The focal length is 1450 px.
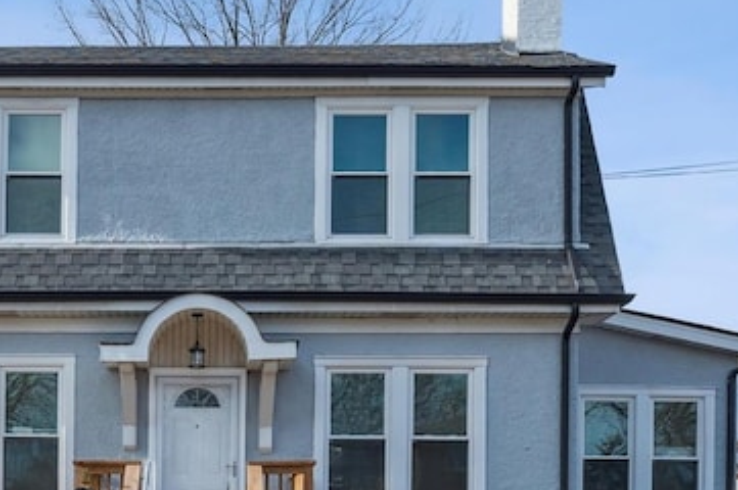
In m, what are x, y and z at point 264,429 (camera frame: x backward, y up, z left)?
(-14.74, -1.88, 1.06)

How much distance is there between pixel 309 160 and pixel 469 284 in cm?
214

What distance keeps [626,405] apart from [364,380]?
145 inches

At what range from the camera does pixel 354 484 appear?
14885 millimetres

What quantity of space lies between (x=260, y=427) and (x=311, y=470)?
1.14m

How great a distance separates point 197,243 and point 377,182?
200 cm

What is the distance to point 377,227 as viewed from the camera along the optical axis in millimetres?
15292

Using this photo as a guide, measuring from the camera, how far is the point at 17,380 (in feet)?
48.9

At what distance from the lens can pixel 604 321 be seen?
16353 mm

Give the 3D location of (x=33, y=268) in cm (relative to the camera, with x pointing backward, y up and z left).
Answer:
(-1480, -24, 345)

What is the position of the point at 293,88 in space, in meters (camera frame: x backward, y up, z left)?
(-15.25, 1.64, 0.79)

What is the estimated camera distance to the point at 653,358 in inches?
675

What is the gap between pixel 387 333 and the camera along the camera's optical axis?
49.1 ft

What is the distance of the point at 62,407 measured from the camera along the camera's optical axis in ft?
48.5

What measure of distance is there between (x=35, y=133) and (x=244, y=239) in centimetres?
250

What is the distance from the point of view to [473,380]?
14984 mm

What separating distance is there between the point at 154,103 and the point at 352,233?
99.1 inches

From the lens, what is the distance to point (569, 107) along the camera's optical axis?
15.5m
